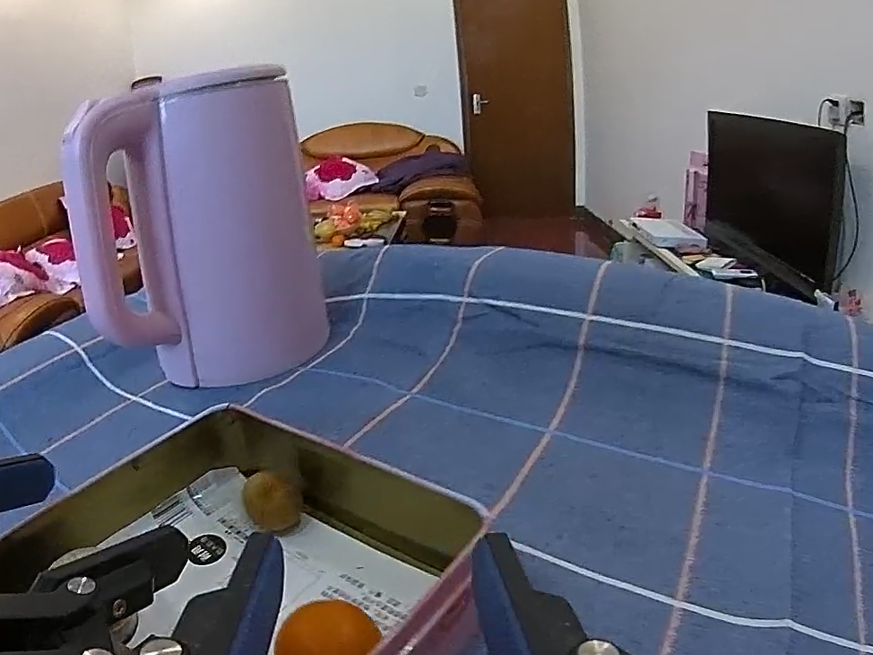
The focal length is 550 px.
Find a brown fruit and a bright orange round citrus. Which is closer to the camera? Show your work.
Brown fruit: at (270, 497), depth ≈ 23.2 cm
Bright orange round citrus: at (324, 639), depth ≈ 15.1 cm
Compare the depths: 15.1 < 23.2
Answer: bright orange round citrus
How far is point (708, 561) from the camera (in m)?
0.20
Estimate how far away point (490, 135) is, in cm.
377.3
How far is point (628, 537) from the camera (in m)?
0.22
